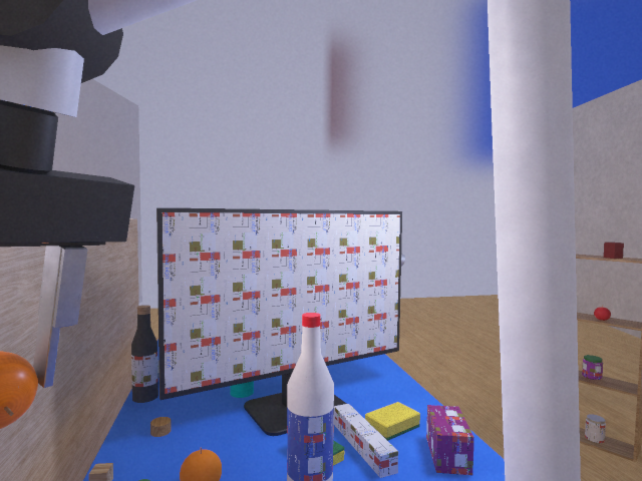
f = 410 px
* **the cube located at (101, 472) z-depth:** 27.2in.
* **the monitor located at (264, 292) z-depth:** 35.8in.
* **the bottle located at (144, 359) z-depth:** 39.3in.
